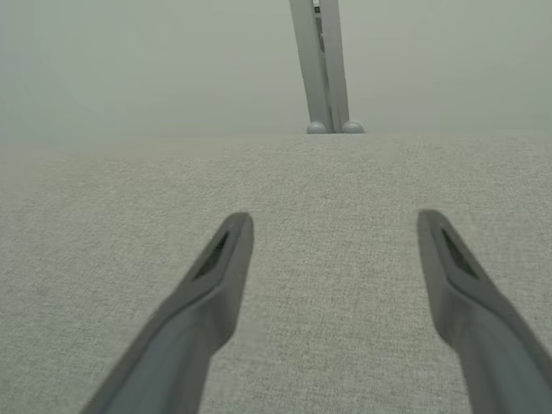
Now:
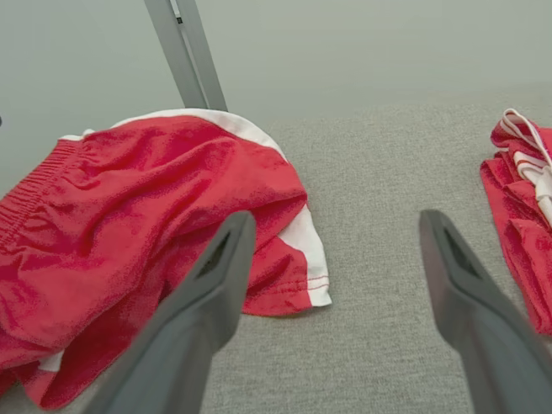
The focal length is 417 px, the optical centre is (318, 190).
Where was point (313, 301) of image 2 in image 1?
hidden
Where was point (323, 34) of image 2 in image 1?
[465, 45]
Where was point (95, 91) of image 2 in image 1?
[225, 78]
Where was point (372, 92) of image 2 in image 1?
[506, 110]
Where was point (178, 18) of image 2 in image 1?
[316, 8]
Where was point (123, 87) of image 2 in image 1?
[251, 78]
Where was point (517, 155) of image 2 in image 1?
out of view
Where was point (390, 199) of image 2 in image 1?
out of view
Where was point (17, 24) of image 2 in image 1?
[165, 7]
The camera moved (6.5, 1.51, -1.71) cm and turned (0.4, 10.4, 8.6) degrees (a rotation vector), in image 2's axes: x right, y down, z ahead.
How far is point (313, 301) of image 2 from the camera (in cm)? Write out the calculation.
Match in image 1: hidden, so can't triangulate
Depth by eye ≈ 22.8 cm
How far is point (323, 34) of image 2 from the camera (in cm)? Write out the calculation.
Match in image 1: (465, 45)
Lens distortion: small
With the camera's turn undone = (465, 45) rotated by (-0.4, -10.4, -8.6) degrees = (363, 40)
Parallax in x = 363 - 323 = 40 px
Pixels from centre = 363 - 318 = 45 px
Depth = (focal length * move right - pixels from centre * move ahead) / parallax = (417 * 6.5 - 45 * (-1.71)) / 40 = (2710.5 - (-76.95)) / 40 = 2787.45 / 40 = 69.7 cm
